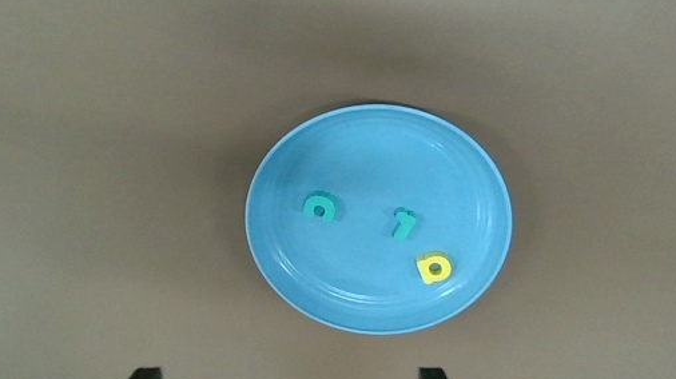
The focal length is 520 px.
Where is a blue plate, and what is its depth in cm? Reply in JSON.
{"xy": [380, 211], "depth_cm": 40.2}
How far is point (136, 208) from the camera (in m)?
0.429
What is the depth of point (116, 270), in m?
0.459
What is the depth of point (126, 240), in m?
0.444
